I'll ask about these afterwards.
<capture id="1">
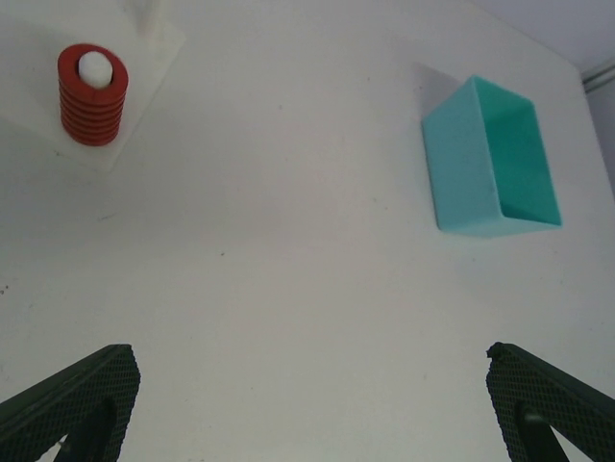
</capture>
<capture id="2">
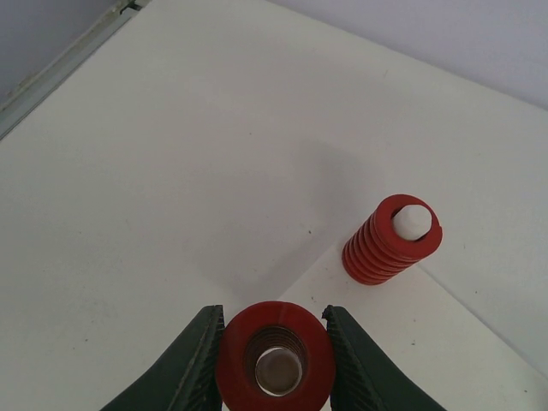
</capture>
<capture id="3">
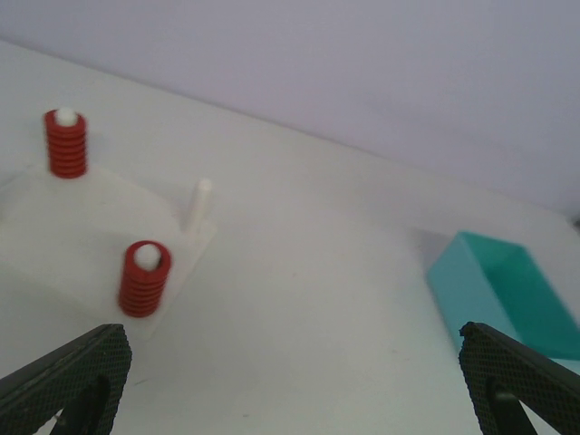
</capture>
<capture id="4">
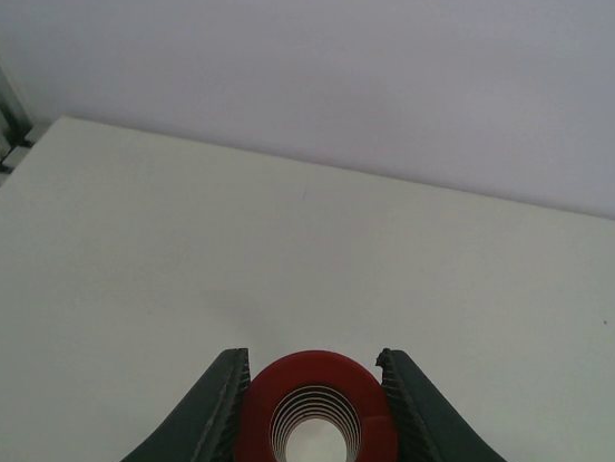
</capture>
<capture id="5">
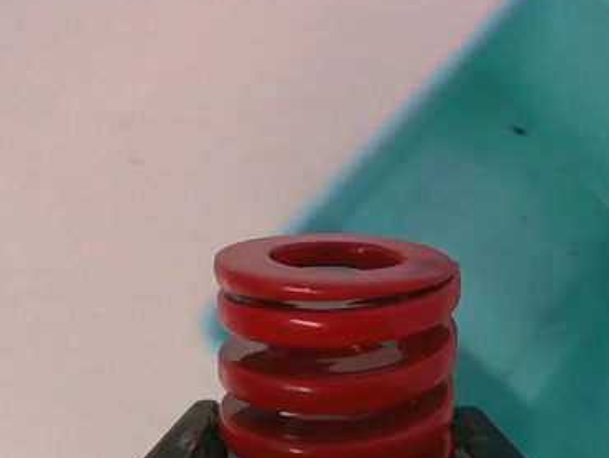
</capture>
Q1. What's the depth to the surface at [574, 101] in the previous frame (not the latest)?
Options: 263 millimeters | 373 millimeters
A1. 263 millimeters

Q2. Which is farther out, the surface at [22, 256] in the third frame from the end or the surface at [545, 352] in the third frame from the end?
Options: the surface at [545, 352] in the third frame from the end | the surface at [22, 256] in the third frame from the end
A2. the surface at [545, 352] in the third frame from the end

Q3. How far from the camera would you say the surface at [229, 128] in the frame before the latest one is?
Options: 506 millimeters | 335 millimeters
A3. 335 millimeters

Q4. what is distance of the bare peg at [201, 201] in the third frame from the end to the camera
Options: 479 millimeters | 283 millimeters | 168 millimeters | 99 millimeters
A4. 283 millimeters

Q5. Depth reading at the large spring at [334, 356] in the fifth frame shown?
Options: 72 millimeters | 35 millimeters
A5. 72 millimeters

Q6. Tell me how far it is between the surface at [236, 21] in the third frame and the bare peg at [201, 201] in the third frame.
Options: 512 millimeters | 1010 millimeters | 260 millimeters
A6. 260 millimeters

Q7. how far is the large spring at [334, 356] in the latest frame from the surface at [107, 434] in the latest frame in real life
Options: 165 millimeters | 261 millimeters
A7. 165 millimeters

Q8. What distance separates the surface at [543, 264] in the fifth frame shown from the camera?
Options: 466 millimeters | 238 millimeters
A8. 238 millimeters

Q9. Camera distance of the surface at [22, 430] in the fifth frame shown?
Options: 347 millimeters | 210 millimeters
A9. 210 millimeters

